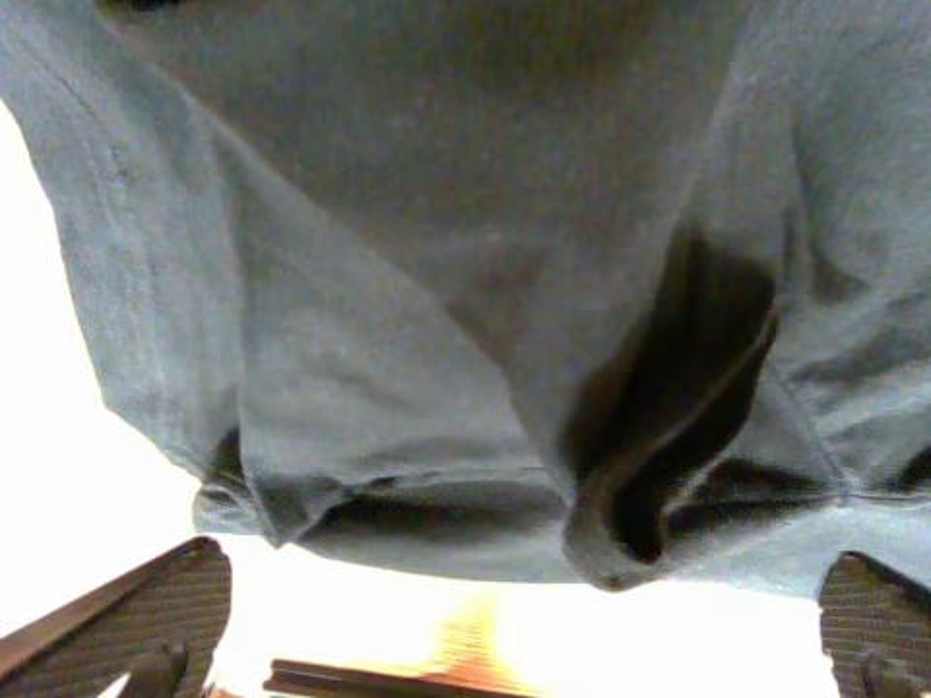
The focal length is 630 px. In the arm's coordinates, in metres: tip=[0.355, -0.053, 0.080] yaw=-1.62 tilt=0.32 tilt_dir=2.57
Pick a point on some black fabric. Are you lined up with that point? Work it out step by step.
Black fabric: pixel (689, 293)
Going straight down, the gripper lands at: (584, 258)
Error right in the picture: about 0.027 m
Error up in the picture: about -0.002 m
Picture right, in the arm's axes = (cos(yaw), sin(yaw)) = (cos(-1.62), sin(-1.62)) = (-0.049, -0.999)
Picture up, in the arm's axes = (-sin(yaw), cos(yaw)) = (0.999, -0.049)
Move = error right * picture right + error up * picture up = 0.027 * (-0.049, -0.999) + (-0.002) * (0.999, -0.049) = (-0.003, -0.027) m
New position = tip + move = (0.355, -0.053) + (-0.003, -0.027) = (0.352, -0.080) m
Length of the move = sqrt((-0.003)^2 + (-0.027)^2) = 0.027 m
Lined up (within 0.02 m)? 0.027 >= 0.02, so no
